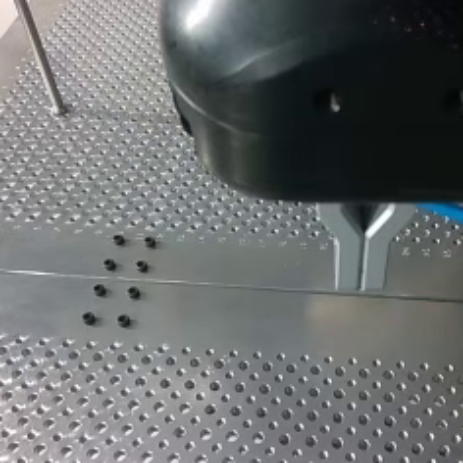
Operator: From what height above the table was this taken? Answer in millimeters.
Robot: 439 millimetres
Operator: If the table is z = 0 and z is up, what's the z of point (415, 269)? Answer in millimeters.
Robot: 0 millimetres
